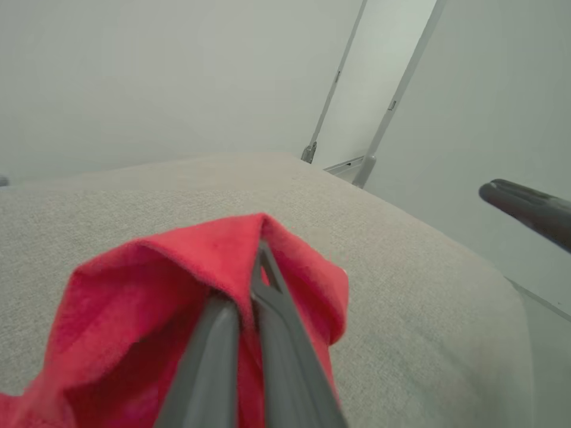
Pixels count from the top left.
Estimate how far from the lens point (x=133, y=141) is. Somewhere near 629 mm.
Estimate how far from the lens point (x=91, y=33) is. Somewhere near 468 mm.
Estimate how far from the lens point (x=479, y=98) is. Somewhere near 873 mm.
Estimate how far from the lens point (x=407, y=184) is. Somewhere near 1051 mm.
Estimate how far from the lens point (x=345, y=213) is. Somewhere near 414 mm.
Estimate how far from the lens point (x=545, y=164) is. Somewhere near 818 mm.
